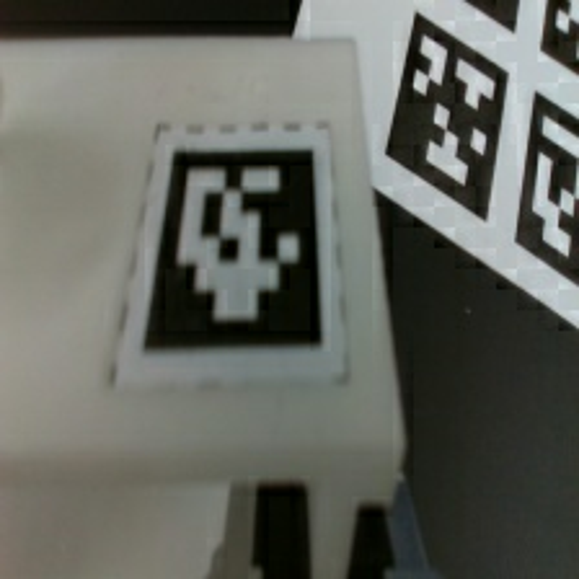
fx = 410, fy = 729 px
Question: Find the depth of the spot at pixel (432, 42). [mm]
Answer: roughly 203 millimeters

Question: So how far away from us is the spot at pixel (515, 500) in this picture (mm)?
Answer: roughly 166 millimeters

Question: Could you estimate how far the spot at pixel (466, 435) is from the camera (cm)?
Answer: roughly 16.9 centimeters

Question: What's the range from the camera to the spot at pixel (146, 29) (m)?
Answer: roughly 0.198 meters

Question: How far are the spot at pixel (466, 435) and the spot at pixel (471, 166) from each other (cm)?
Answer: roughly 7.1 centimeters

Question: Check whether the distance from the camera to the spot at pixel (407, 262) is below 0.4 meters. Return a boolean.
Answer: true

